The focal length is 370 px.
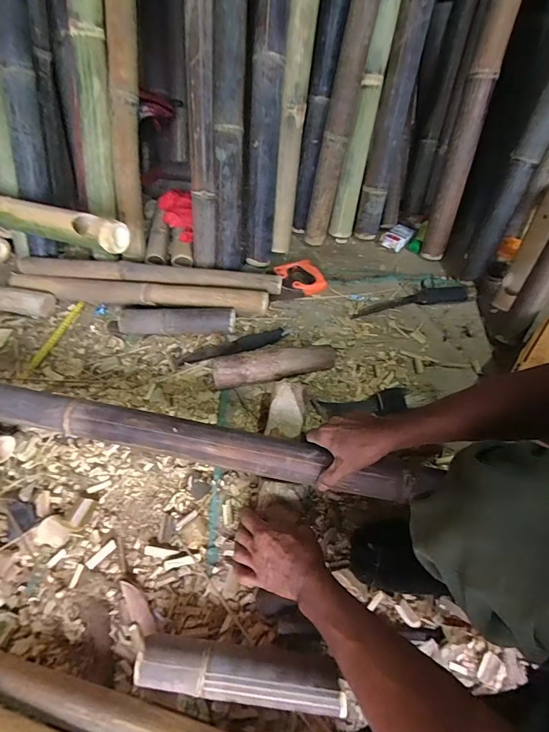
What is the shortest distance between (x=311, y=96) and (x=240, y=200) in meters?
0.30

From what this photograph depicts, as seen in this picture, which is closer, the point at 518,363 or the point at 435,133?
the point at 518,363

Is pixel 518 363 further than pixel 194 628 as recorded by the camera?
Yes

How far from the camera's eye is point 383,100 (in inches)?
34.24

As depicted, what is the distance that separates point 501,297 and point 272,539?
74.3 cm

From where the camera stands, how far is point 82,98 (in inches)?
33.06

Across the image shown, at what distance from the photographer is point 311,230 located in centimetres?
104.2

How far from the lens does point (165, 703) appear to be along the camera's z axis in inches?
19.21

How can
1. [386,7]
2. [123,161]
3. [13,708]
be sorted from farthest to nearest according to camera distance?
[123,161] > [386,7] > [13,708]

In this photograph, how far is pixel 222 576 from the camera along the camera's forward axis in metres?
0.58

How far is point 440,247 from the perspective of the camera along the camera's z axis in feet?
3.22

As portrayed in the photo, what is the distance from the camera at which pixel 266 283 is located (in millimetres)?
897

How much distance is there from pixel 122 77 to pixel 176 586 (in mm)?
1015

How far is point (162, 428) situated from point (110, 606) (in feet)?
0.88

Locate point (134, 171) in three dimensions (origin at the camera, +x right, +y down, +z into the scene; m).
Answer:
(-0.341, -0.474, 0.913)

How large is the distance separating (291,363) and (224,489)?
27.2 cm

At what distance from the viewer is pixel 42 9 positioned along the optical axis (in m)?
0.81

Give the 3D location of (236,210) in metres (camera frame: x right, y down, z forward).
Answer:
(-0.091, -0.373, 0.902)

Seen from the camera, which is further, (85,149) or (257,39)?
(85,149)

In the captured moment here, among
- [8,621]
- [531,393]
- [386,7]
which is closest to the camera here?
[531,393]

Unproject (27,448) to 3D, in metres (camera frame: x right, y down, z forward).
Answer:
(-0.467, 0.156, 0.708)

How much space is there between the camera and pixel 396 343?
84.6cm

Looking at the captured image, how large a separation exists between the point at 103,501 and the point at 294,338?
503 millimetres
